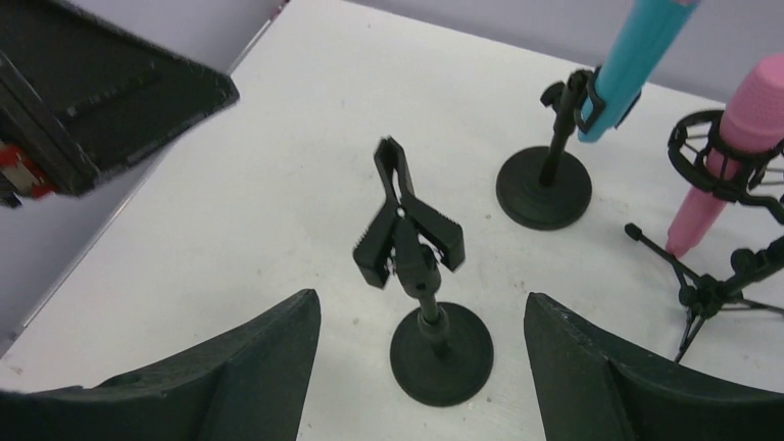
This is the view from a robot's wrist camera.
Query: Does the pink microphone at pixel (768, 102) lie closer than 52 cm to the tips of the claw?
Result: yes
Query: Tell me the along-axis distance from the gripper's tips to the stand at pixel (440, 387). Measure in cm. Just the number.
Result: 9.7
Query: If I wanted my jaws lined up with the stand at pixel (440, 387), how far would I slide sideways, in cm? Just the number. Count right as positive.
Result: 1.4
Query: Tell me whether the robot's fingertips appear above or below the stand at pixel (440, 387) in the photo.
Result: above
